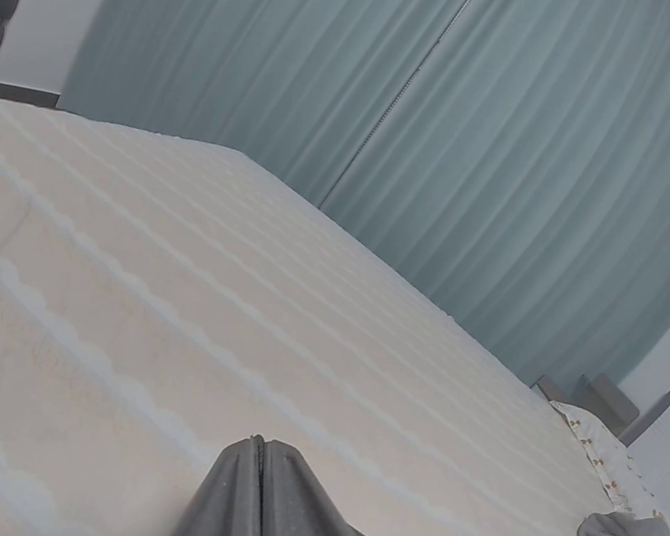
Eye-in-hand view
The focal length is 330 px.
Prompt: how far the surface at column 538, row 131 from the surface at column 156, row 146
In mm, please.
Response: 1375

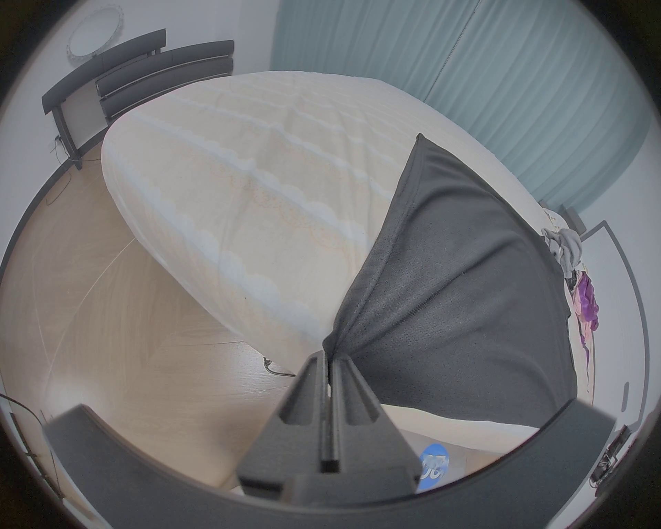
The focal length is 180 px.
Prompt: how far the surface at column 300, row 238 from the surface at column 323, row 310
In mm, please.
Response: 53

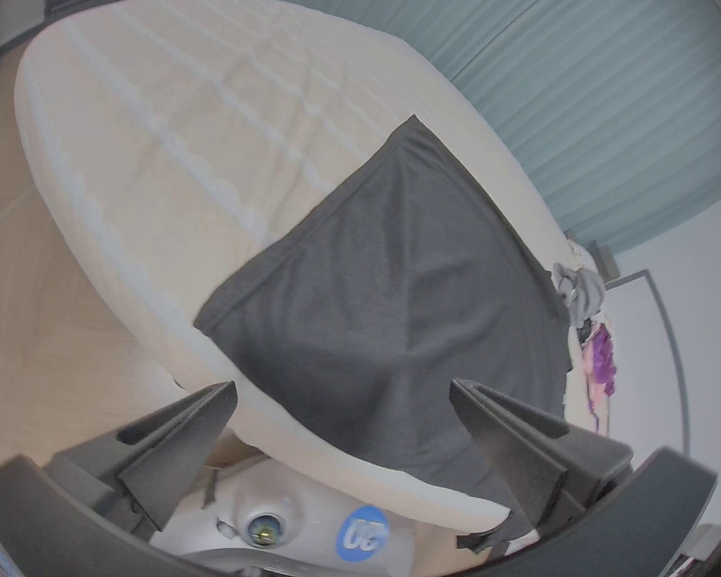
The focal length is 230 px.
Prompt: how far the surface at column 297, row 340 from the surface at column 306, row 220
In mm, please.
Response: 81

